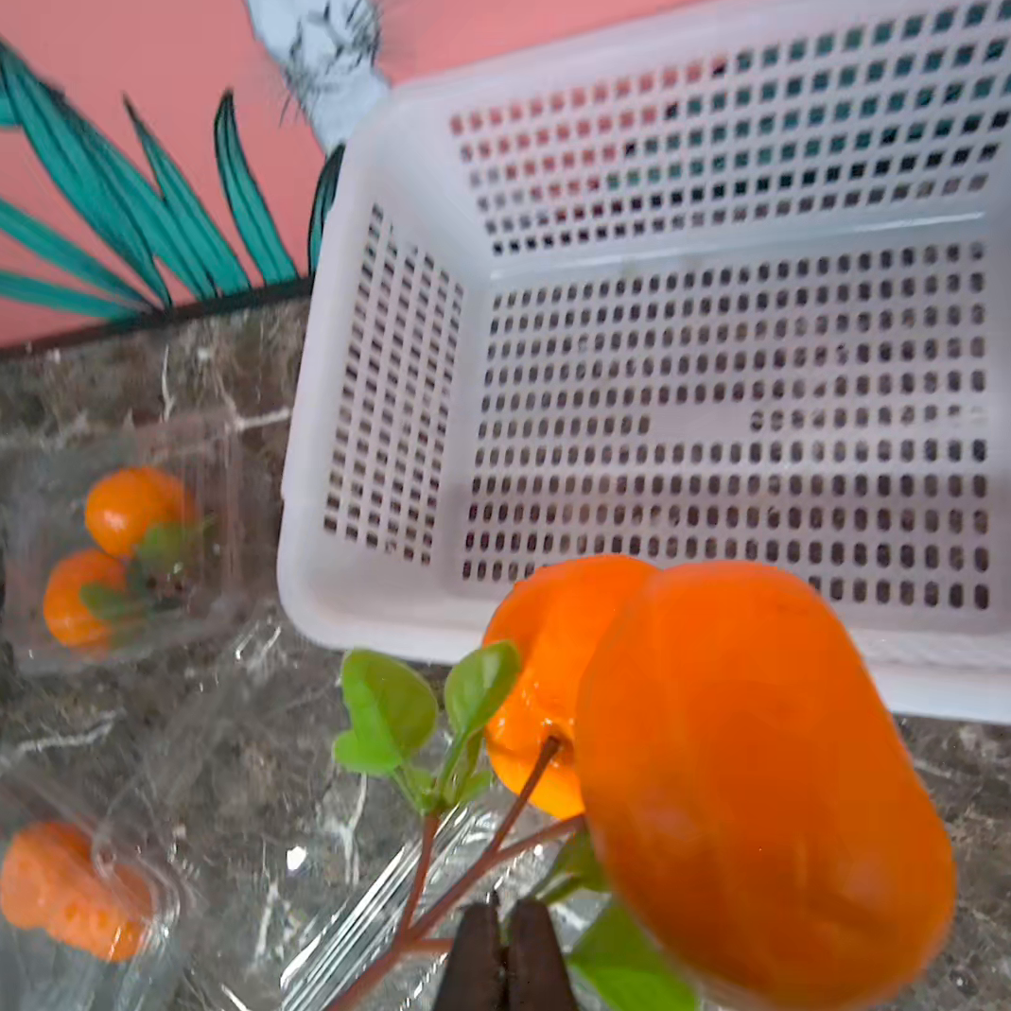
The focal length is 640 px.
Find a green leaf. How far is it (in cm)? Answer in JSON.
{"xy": [250, 210], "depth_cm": 43.4}
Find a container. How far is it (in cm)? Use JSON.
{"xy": [848, 285], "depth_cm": 32.7}
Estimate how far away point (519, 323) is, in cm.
38.8
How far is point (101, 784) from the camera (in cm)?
43.3
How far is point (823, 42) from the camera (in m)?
0.266
